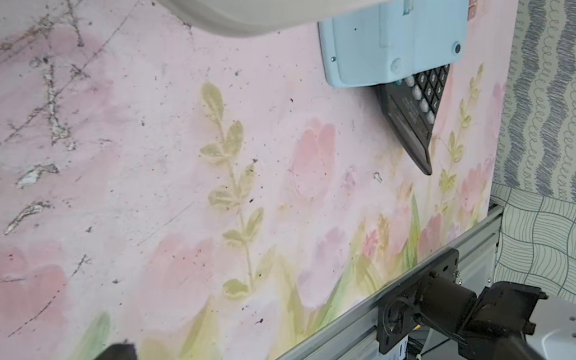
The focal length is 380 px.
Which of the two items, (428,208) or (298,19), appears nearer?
(298,19)

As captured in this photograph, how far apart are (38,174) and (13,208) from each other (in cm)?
1.8

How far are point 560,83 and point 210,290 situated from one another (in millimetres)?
653

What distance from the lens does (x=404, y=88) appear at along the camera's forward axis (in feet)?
1.154

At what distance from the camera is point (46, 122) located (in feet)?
0.633

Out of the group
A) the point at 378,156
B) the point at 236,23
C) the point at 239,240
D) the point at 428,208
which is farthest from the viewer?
the point at 428,208

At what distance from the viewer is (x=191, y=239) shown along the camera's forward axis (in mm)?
264

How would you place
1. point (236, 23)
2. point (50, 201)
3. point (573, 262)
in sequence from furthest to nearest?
1. point (573, 262)
2. point (50, 201)
3. point (236, 23)

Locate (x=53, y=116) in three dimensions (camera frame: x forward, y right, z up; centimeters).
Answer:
(19.4, -11.5, 3.0)

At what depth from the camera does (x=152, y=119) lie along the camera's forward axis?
0.226 metres

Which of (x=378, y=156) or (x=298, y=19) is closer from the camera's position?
(x=298, y=19)

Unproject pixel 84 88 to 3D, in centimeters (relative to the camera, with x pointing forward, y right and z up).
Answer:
(20.0, -10.3, 4.5)

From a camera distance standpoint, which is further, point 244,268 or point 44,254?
point 244,268

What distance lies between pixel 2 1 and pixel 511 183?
768 millimetres

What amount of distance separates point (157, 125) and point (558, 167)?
686 millimetres

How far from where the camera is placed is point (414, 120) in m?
0.372

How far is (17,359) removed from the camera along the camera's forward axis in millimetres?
212

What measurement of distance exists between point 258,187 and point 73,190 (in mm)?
123

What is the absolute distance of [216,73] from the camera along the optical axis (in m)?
0.246

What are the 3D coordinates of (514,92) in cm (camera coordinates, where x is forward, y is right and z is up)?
(66.3, 42.1, 15.3)

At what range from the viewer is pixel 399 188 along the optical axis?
0.434m

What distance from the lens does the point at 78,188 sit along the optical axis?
210mm

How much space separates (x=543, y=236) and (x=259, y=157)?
2.085 ft
